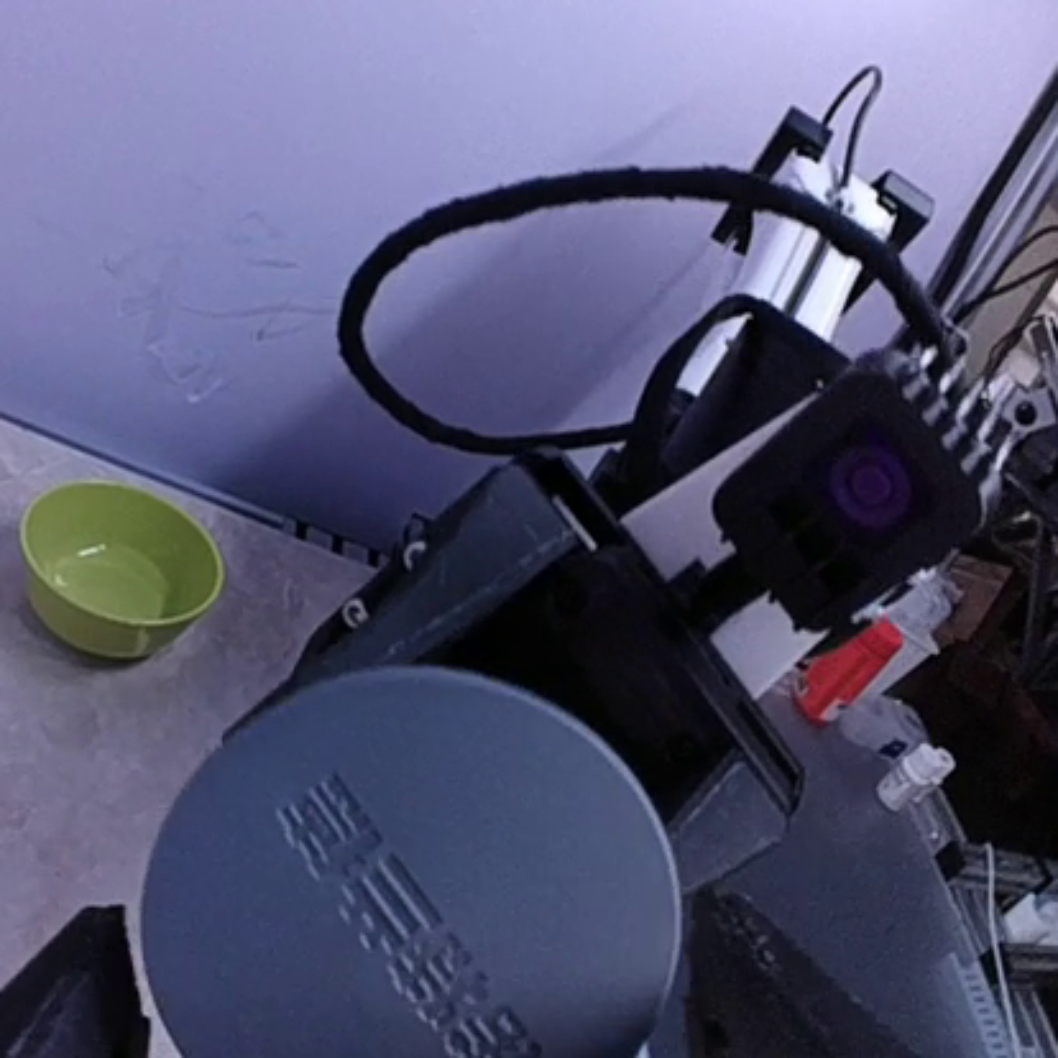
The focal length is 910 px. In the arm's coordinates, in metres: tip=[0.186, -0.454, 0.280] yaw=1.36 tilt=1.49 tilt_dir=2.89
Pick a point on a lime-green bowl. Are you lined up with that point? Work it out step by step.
Lime-green bowl: pixel (123, 566)
Spot straight below the gripper: (412, 949)
Offset right in the image ≈ -0.061 m
Offset up in the image ≈ 0.361 m
Image right, in the arm's axes = (cos(yaw), sin(yaw)) = (cos(1.36), sin(1.36)) = (0.209, 0.978)
Image up, in the arm's axes = (-sin(yaw), cos(yaw)) = (-0.978, 0.209)
Move = offset right · image right + offset up · image up = -0.061 · (0.209, 0.978) + 0.361 · (-0.978, 0.209) = (-0.366, 0.016) m
Target = tip + move = (0.186, -0.454) + (-0.366, 0.016) = (-0.180, -0.438) m
Distance to move = √((-0.366)² + 0.016²) = 0.366 m
Lined up (within 0.02 m)? 0.366 ≥ 0.02, so no
